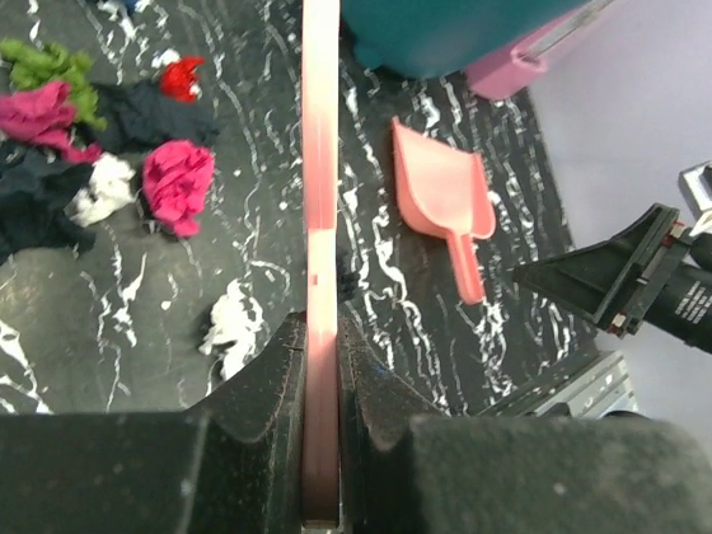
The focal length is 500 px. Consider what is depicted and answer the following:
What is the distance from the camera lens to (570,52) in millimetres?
743

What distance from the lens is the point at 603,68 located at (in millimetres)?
717

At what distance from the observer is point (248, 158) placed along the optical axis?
1.372 ft

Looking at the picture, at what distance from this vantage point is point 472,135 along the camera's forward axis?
0.646 meters

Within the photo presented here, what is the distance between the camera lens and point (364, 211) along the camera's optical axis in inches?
19.49

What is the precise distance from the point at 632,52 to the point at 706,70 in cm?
9.2

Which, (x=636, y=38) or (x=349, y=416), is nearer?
(x=349, y=416)

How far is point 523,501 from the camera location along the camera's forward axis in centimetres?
3.1

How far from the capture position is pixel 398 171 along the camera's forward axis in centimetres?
52.1

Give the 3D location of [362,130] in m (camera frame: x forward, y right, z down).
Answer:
(0.516, 0.007, -0.141)

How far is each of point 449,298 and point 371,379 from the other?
47.2 cm

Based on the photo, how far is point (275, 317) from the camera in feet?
1.333

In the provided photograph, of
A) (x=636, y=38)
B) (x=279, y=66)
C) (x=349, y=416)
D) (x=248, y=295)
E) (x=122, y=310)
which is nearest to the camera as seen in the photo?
(x=349, y=416)

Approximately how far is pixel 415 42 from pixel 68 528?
1.743 ft

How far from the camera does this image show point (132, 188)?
1.145ft

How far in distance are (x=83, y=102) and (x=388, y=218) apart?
297 mm

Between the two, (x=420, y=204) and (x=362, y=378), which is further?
(x=420, y=204)

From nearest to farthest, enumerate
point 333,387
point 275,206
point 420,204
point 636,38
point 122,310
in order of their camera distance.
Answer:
point 333,387
point 122,310
point 275,206
point 420,204
point 636,38

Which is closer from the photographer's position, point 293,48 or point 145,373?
point 145,373

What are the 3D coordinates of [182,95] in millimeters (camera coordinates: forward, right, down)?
(374, -133, -131)

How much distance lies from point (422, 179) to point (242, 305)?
0.859ft

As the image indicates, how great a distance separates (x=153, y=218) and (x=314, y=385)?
28.1 cm

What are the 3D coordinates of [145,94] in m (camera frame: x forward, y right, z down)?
(0.356, -0.155, -0.127)
